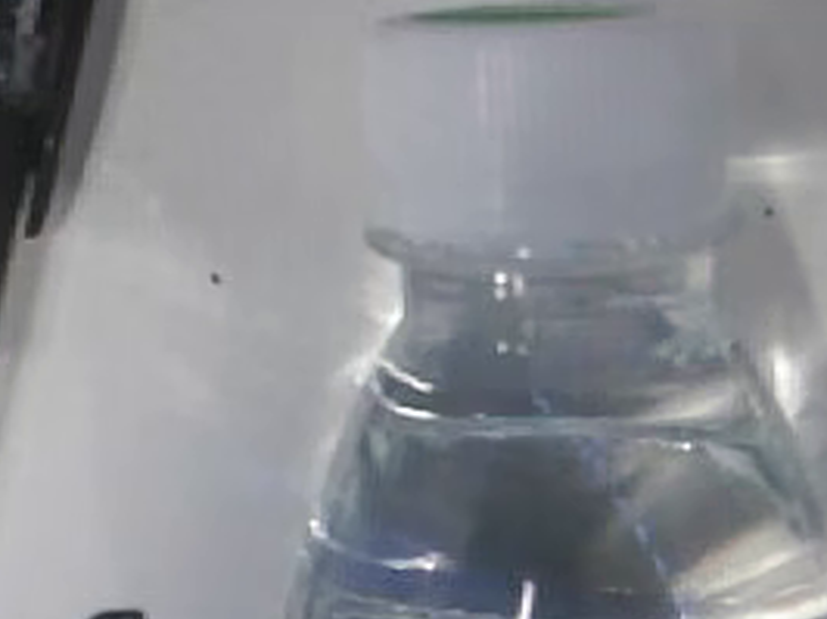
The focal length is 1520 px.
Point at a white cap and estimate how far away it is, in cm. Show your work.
Position in the image: (533, 125)
Opposite edges: (368, 129), (725, 129)
Apparent size = 725 - 368 = 357 px
True size ~ 3.8 cm
Distance = focal length * true size / apparent size = 1520 * 3.8 / 357 = 16.2 cm
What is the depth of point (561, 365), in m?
0.165
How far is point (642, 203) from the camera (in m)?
0.162
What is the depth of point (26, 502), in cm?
17.3
